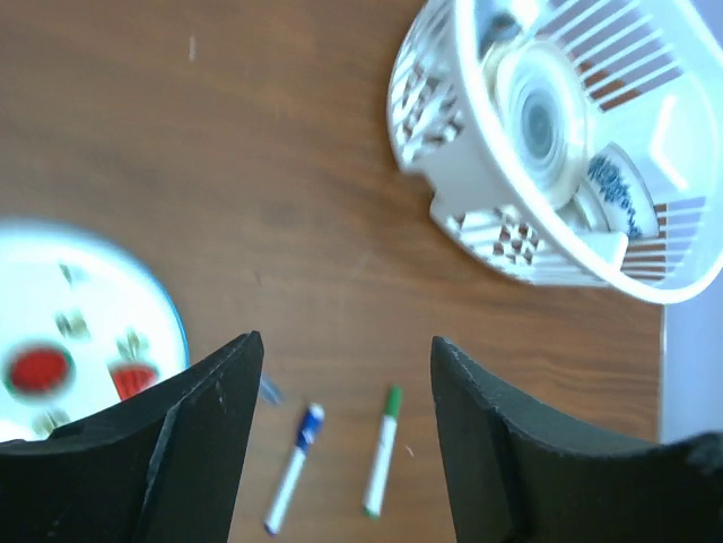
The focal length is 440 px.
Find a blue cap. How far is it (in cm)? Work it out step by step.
Pixel: (310, 427)
Opposite edges: (300, 448), (320, 405)
Size in the image = √((320 - 300)² + (448 - 405)²) = 47 px
Actual size ≈ 4.1 cm
Distance = focal length × actual size / size in the image = 440 × 4.1 / 47 = 38.4 cm
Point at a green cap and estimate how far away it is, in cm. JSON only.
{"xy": [395, 393], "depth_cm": 44.8}
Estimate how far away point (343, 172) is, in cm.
45.1
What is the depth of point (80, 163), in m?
0.34
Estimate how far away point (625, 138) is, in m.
0.56
